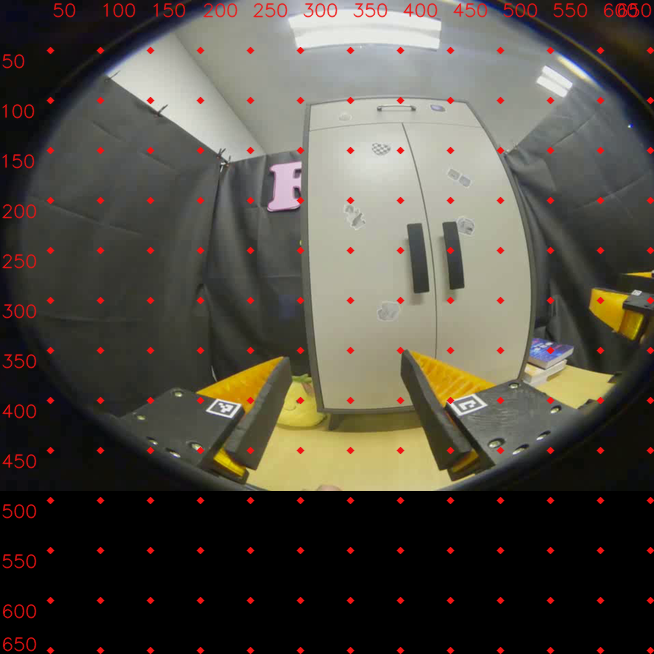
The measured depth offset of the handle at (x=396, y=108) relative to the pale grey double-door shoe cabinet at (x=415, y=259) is 119 mm.
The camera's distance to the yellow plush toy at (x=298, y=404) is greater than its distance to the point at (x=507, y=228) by 99 mm.
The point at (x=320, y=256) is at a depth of 470 mm.
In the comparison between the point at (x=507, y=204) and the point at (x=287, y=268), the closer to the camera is the point at (x=507, y=204).
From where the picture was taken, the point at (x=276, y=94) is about 1720 mm away.
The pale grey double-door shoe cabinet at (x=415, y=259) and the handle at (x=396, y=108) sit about 522 mm from each other.
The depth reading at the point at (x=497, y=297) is 367 mm.
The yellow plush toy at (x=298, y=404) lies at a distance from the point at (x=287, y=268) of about 699 mm.
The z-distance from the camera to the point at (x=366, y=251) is 452 mm.
